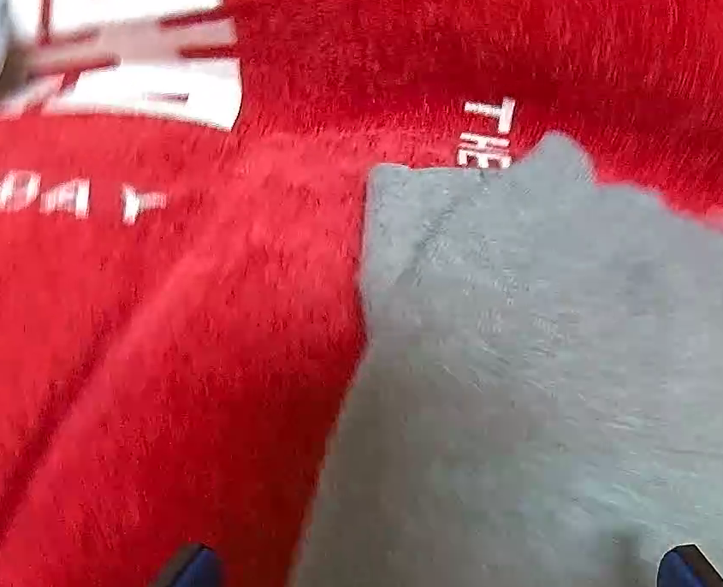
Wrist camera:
Work out how far the surface at 90,252 is from the camera's viewpoint. Use cm. Answer in a sentence.
It's roughly 24.2cm from the lens.

Work out how far the surface at 701,11 is from the camera's viewpoint. Use cm. Answer in a sentence.
It's roughly 24.2cm from the lens.

Work out how far the surface at 386,395 is from the camera's viewpoint. Use cm. Answer in a sentence.
It's roughly 16.1cm from the lens.

Work out how far the surface at 560,381 is from the camera's viewpoint. Use cm. Answer in a sentence.
It's roughly 16.4cm from the lens.

Work out how far the surface at 600,270 is from the camera's viewpoint. Use cm. Answer in a sentence.
It's roughly 21.7cm from the lens.

Work out how far the surface at 313,536 is from the camera's viewpoint. Use cm. Answer in a sentence.
It's roughly 13.0cm from the lens.

What's the length of the vector from the surface at 701,11 to the surface at 90,252, in cm? Tell me briefly.
36.8cm or so.

